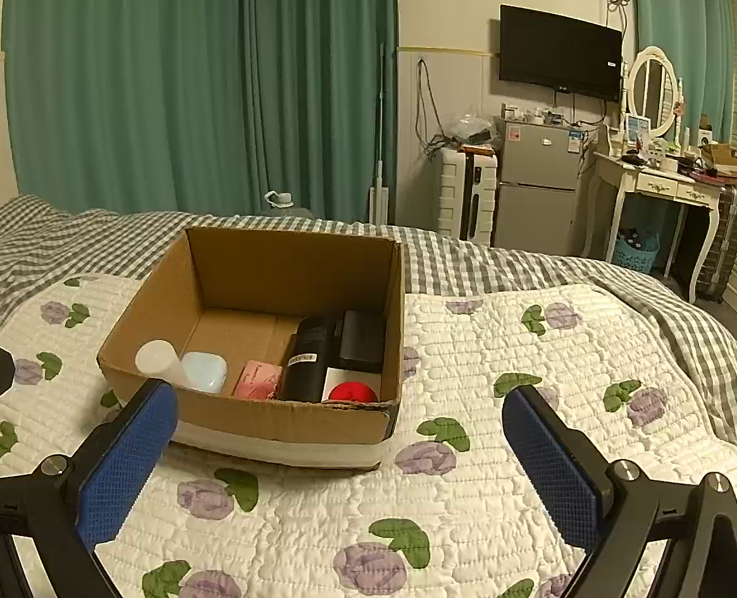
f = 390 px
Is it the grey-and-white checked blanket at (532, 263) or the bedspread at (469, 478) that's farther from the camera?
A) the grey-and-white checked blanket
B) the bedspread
A)
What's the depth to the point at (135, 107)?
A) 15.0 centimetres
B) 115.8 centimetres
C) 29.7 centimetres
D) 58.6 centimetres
B)
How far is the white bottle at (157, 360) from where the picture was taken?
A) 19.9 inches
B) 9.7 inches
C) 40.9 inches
B)
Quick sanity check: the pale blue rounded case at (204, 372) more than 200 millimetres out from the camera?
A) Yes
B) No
A)
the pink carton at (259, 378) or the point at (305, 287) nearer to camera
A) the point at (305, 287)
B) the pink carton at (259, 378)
B)
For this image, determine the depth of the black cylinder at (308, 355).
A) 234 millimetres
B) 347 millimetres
B)
